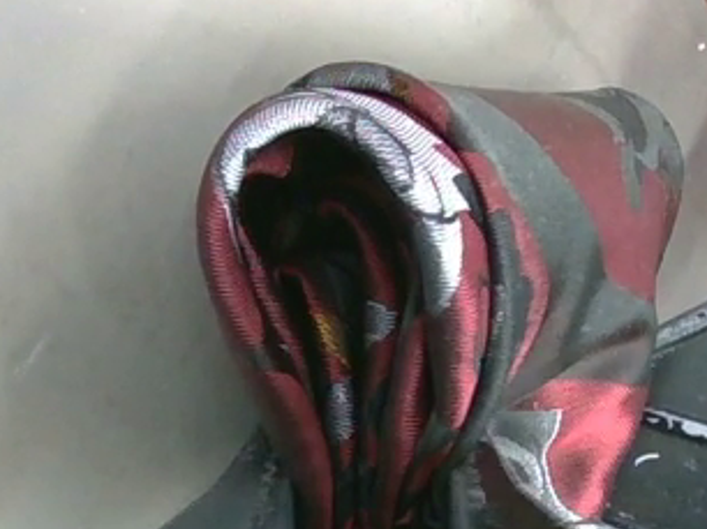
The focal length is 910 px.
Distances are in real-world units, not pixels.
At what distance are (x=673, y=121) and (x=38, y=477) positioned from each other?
15.7 cm

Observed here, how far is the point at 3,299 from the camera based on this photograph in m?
0.125

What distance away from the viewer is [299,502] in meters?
0.111

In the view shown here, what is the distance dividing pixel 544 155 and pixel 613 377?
1.50 inches

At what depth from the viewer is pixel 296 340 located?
0.111 metres

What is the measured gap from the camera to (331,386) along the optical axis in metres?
0.109

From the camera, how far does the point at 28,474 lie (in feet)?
0.426

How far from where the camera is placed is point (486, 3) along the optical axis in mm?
172

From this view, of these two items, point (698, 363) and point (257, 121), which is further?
point (698, 363)

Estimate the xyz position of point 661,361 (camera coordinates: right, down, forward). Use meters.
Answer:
(0.054, 0.017, 0.155)

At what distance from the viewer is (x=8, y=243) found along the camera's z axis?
0.125 m

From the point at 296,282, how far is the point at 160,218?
0.035 metres

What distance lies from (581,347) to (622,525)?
0.041 meters

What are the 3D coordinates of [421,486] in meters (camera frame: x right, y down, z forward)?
(0.008, 0.027, 0.109)

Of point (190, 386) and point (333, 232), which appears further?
point (190, 386)

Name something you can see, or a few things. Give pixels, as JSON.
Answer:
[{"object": "tie", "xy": [407, 319]}]

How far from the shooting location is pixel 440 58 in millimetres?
166

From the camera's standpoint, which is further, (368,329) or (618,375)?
(618,375)
